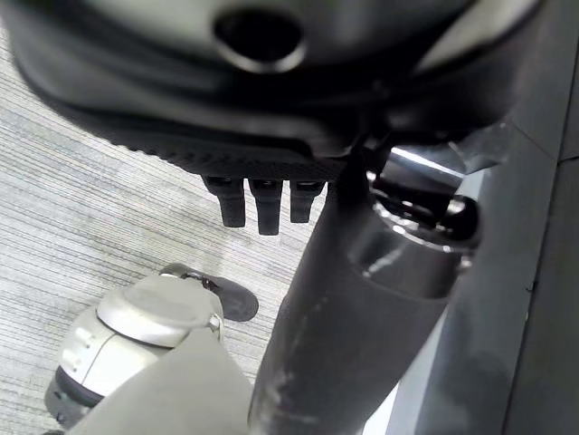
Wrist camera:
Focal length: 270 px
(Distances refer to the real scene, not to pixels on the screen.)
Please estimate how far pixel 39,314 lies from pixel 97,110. About 61.0 cm.
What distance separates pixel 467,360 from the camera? About 56.5 cm.
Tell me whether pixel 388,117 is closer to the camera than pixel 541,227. Yes.
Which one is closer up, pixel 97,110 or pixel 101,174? Pixel 97,110.
